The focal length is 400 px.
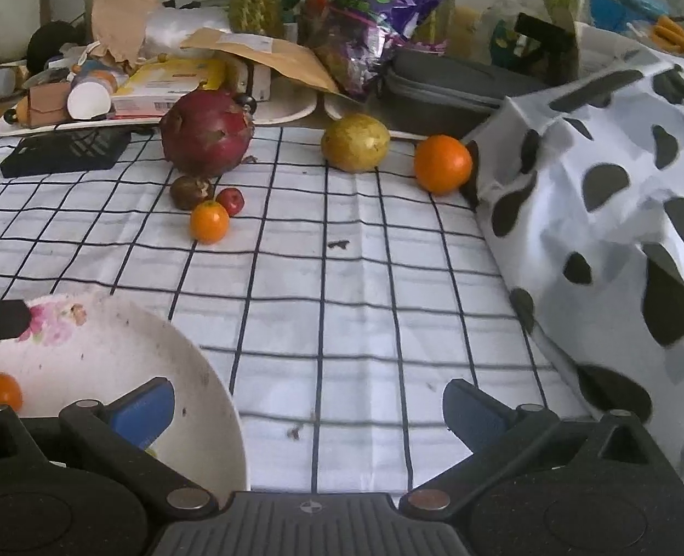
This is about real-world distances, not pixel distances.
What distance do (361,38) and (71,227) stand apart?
1.138 feet

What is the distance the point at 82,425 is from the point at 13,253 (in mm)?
280

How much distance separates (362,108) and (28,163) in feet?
1.19

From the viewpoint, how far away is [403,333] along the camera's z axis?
0.25 meters

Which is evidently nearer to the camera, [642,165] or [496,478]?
[496,478]

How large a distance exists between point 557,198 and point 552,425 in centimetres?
25.2

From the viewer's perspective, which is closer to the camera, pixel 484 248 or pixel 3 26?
pixel 484 248

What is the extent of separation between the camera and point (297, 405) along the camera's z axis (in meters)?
0.21

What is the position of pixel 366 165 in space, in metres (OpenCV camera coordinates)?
(0.022, -0.096, 0.342)

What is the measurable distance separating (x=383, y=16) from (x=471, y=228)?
25.6cm

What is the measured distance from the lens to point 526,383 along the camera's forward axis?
231mm

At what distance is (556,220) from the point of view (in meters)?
0.28

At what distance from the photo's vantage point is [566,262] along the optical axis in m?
0.26

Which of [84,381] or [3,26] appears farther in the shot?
[3,26]

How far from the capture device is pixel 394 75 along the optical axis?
377mm

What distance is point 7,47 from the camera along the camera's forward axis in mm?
612

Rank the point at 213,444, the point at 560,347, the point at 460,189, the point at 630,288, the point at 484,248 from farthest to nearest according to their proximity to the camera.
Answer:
1. the point at 460,189
2. the point at 484,248
3. the point at 560,347
4. the point at 630,288
5. the point at 213,444

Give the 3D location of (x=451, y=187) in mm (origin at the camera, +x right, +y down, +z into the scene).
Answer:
(94, -77, 336)

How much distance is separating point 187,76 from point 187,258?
268 millimetres

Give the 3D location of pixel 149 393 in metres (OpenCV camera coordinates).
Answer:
(-0.055, 0.033, 0.105)

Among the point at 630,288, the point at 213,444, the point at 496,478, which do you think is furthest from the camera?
the point at 630,288

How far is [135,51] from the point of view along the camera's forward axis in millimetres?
402

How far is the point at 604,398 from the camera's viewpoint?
0.21 meters
